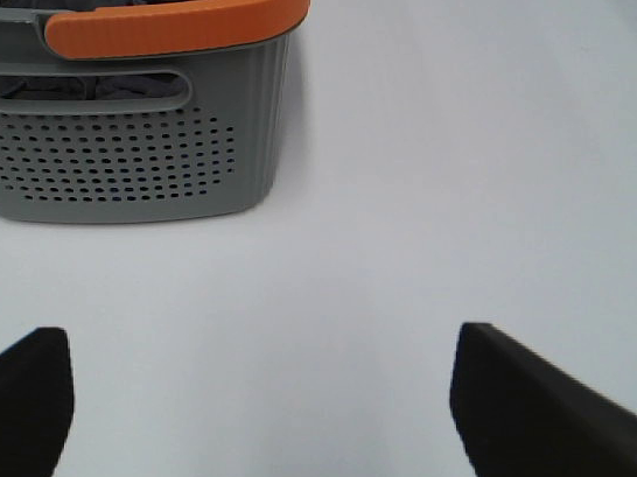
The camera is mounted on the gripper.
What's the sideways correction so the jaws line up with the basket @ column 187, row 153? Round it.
left 4 cm
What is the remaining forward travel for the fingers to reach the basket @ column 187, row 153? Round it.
about 27 cm
